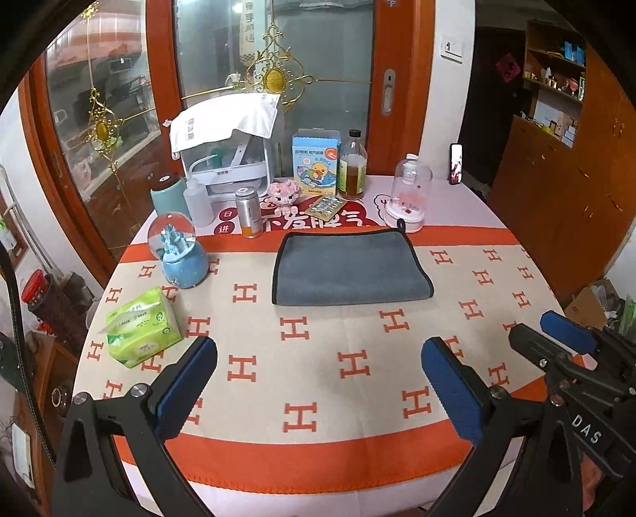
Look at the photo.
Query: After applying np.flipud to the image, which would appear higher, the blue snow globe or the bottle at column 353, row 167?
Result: The blue snow globe.
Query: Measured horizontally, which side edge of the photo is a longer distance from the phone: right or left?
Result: Left.
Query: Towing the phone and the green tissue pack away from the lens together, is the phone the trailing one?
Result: No.
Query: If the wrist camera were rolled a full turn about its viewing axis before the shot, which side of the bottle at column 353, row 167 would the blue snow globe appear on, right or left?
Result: Left.
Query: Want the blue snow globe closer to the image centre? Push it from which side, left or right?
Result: Left.
